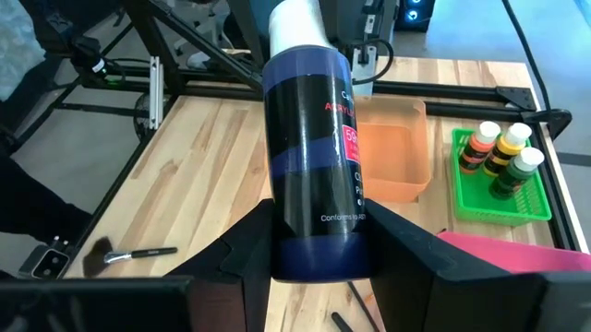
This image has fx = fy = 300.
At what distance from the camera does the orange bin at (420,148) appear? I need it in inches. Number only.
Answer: 20.0
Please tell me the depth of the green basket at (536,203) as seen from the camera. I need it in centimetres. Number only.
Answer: 42.3
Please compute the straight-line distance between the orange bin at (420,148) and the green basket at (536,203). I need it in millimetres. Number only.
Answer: 176
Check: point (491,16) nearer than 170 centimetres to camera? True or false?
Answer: false
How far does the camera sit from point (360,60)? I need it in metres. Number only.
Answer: 0.673
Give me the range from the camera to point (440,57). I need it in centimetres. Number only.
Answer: 200.8
